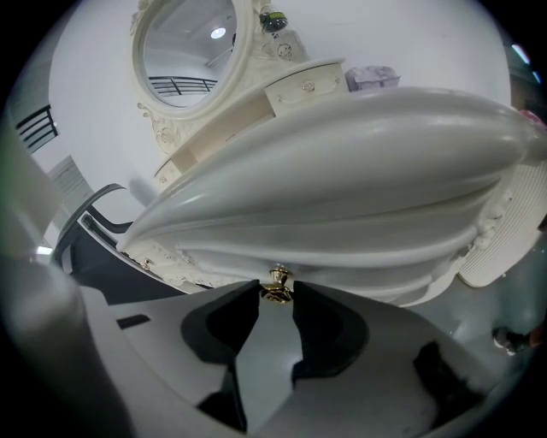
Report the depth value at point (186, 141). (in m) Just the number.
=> 0.315
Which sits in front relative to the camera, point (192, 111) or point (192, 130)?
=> point (192, 111)
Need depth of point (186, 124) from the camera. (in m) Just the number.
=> 0.362
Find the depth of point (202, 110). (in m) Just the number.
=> 0.329
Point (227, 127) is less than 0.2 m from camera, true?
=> Nope.
